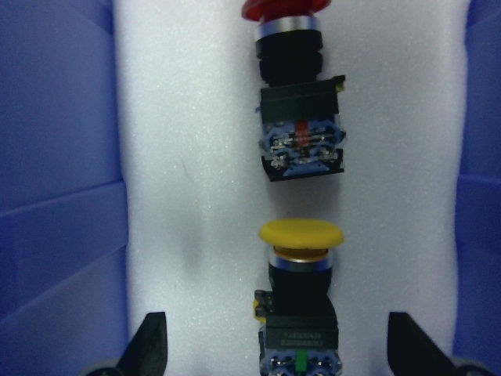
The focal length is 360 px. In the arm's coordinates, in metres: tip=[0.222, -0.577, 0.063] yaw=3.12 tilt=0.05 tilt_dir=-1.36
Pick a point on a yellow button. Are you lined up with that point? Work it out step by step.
Yellow button: pixel (301, 293)
Spot straight below the gripper: (280, 318)
Offset right in the image ≈ 0.010 m
Offset up in the image ≈ 0.010 m
Image right, in the arm's axes = (cos(yaw), sin(yaw)) = (cos(3.12), sin(3.12)) = (-1.000, 0.022)
Image up, in the arm's axes = (-sin(yaw), cos(yaw)) = (-0.022, -1.000)
Move = offset right × image right + offset up × image up = 0.010 × (-1.000, 0.022) + 0.010 × (-0.022, -1.000) = (-0.010, -0.010) m
New position = tip + move = (0.222, -0.577) + (-0.010, -0.010) = (0.212, -0.587) m
Distance to move = √((-0.010)² + (-0.010)²) = 0.014 m
Lined up (within 0.02 m)? 0.014 < 0.02, so yes
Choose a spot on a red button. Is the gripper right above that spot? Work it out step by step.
Red button: pixel (298, 110)
Spot straight below the gripper: (280, 318)
Offset right in the image ≈ 0.009 m
Offset up in the image ≈ 0.090 m
Image right, in the arm's axes = (cos(yaw), sin(yaw)) = (cos(3.12), sin(3.12)) = (-1.000, 0.022)
Image up, in the arm's axes = (-sin(yaw), cos(yaw)) = (-0.022, -1.000)
Move = offset right × image right + offset up × image up = 0.009 × (-1.000, 0.022) + 0.090 × (-0.022, -1.000) = (-0.011, -0.090) m
New position = tip + move = (0.222, -0.577) + (-0.011, -0.090) = (0.211, -0.667) m
Distance to move = √((-0.011)² + (-0.090)²) = 0.091 m
Lined up (within 0.02 m)? 0.091 ≥ 0.02, so no
